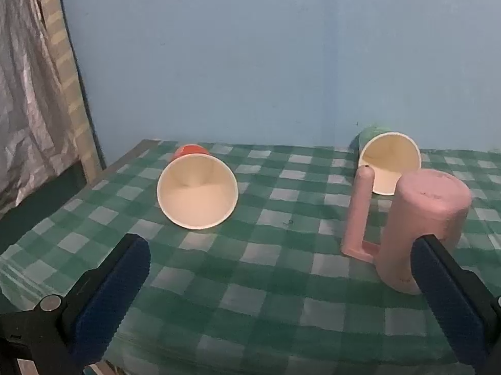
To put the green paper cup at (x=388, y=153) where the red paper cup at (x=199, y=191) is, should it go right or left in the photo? Left
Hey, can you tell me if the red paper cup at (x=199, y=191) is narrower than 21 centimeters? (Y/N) Y
